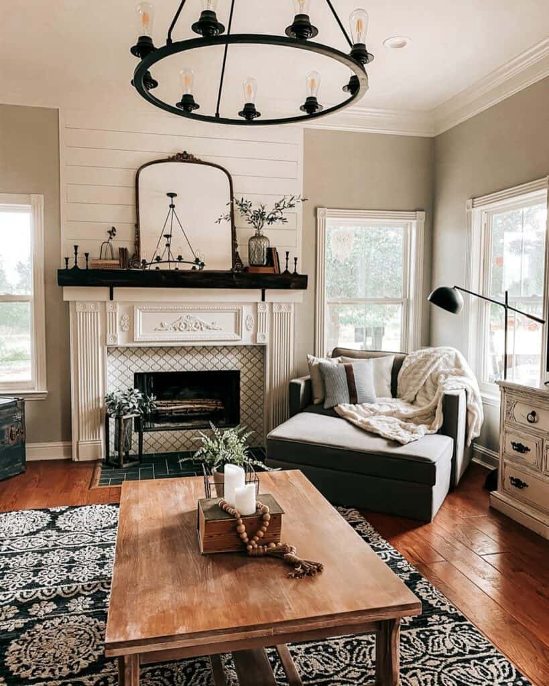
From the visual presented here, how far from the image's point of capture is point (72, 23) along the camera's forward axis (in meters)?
3.28

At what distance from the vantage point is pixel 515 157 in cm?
397

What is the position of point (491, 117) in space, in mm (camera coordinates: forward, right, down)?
(4227, 1603, -1670)

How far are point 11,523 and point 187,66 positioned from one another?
3148 mm

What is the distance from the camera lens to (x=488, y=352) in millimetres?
4484

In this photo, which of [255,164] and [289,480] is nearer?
[289,480]

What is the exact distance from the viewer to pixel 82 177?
444cm

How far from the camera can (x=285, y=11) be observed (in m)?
3.17

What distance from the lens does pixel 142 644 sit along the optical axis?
4.75ft

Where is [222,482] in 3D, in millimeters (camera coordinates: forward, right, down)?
(2326, -213, 567)

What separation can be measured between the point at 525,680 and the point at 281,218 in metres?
3.61

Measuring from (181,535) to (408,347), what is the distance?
11.6ft

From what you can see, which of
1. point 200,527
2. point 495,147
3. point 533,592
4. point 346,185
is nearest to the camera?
point 200,527

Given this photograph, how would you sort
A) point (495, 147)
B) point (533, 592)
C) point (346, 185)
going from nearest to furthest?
point (533, 592) < point (495, 147) < point (346, 185)

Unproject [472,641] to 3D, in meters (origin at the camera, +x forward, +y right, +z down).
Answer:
(2.15, 0.75, 1.13)

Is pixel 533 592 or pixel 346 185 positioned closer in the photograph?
pixel 533 592

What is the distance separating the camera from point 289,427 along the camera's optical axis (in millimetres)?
3742

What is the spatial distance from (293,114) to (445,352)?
7.68 feet

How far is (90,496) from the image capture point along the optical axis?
3.72 m

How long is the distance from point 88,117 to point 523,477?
3.98 metres

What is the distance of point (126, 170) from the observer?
4508mm

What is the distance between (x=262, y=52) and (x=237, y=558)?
3.14 m
